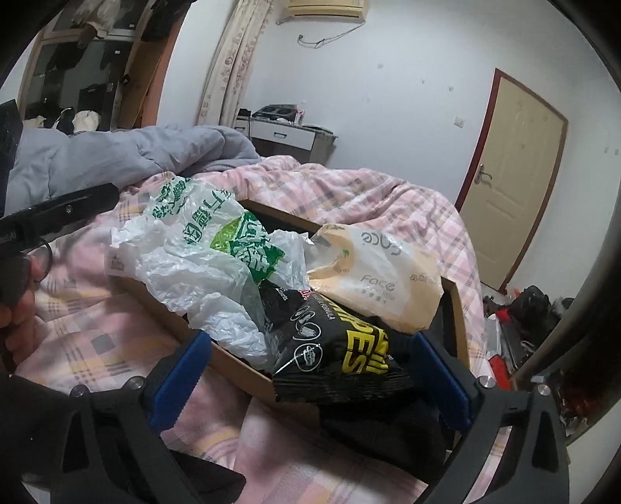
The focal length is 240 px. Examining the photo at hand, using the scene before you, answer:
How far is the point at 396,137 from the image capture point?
174.1 centimetres

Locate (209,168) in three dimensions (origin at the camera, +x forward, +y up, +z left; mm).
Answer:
(458, 210, 213)

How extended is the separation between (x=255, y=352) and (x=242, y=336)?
0.011 metres

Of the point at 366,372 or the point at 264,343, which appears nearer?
the point at 366,372

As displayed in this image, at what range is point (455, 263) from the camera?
0.469 meters

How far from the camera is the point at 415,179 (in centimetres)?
183.3

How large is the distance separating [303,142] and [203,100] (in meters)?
0.881

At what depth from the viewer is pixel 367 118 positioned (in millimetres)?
1763

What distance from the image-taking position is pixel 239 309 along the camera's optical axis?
0.134 meters

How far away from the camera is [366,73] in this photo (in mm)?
1563

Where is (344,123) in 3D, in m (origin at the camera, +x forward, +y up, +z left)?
(1.850, 1.272, -0.325)

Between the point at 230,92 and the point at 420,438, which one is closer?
the point at 420,438

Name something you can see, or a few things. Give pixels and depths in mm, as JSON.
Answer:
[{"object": "box", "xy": [452, 310], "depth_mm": 226}, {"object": "black packet", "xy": [334, 349], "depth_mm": 88}]

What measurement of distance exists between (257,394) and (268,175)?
0.364 m

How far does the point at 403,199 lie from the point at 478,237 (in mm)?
1763

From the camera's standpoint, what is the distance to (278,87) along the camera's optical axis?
6.182 ft

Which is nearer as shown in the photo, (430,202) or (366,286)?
(366,286)

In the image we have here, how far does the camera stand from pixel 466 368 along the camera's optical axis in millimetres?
68
